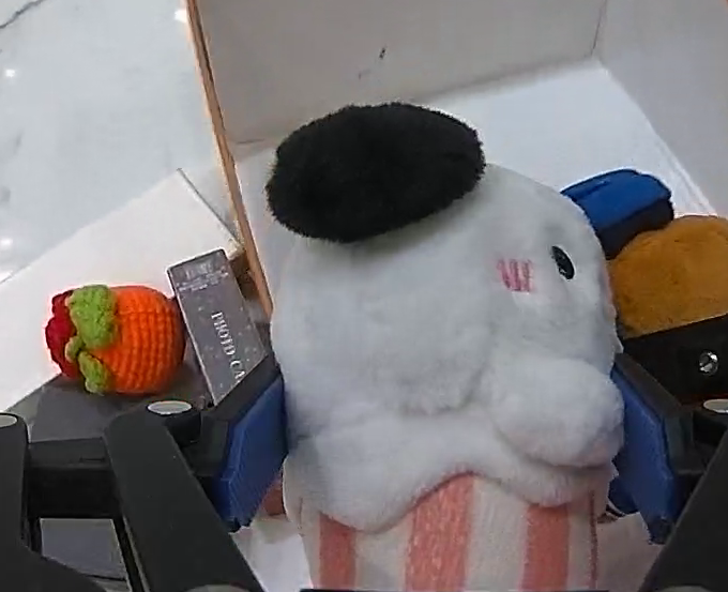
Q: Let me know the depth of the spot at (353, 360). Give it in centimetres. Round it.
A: 13
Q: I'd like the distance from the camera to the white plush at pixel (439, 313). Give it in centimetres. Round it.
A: 13
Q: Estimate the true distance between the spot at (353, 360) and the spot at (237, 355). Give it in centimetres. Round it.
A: 16
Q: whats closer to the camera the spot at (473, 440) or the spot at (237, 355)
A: spot at (473, 440)
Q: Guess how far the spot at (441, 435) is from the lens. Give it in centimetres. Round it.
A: 12
